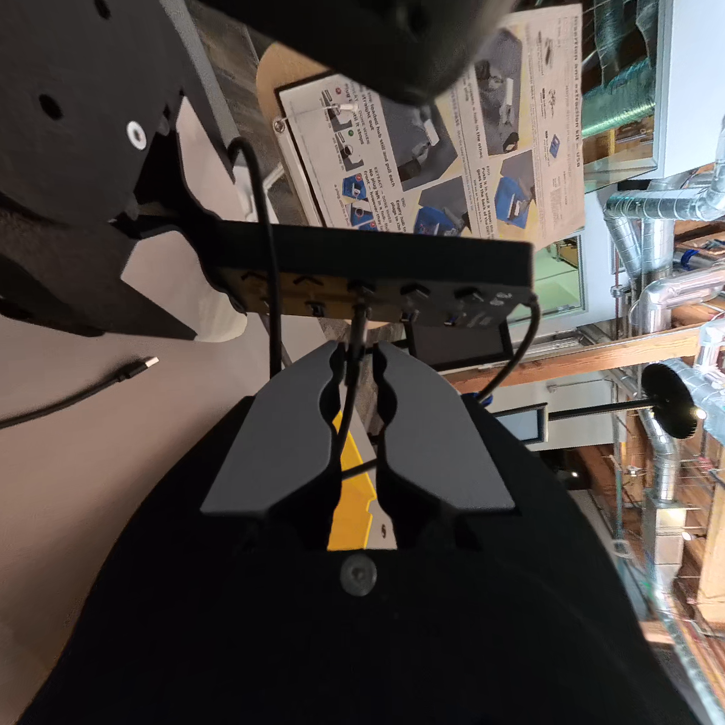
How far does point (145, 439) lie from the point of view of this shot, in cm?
27.6 centimetres
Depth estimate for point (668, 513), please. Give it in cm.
367.7 centimetres
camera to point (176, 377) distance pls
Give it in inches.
12.5 inches
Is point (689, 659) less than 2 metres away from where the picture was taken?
no
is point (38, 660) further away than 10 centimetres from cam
yes
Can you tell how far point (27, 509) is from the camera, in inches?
7.8 inches
